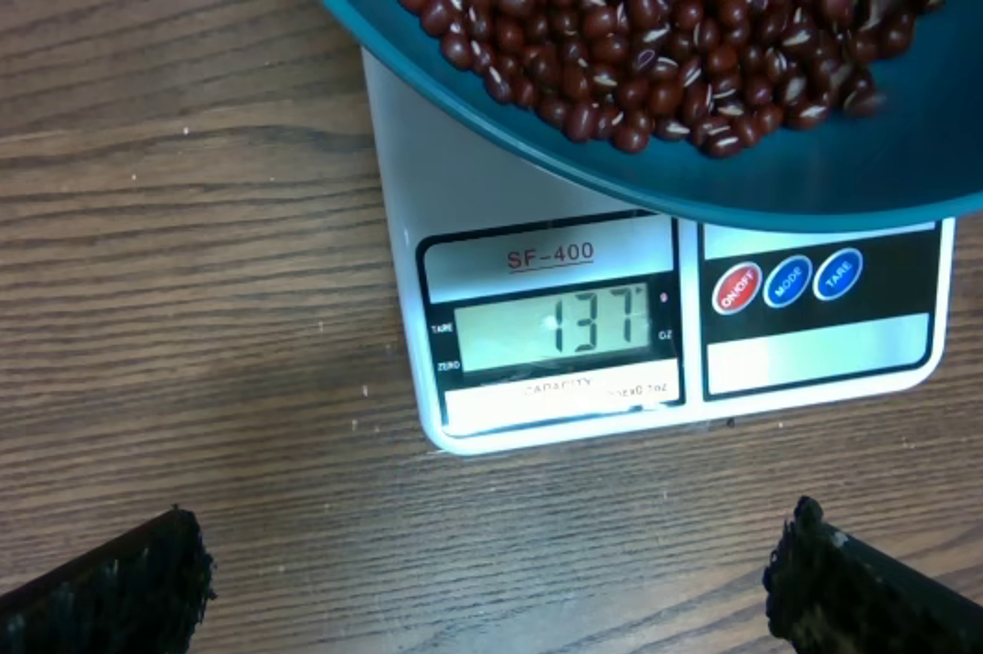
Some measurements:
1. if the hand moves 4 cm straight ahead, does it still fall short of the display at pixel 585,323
Yep
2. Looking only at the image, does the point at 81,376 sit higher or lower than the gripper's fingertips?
Higher
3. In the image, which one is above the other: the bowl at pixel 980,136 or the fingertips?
The bowl at pixel 980,136
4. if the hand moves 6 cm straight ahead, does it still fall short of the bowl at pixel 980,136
Nope
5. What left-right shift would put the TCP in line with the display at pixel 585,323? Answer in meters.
Right by 0.023 m
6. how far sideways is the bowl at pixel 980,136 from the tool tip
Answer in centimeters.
Right by 7.9 cm
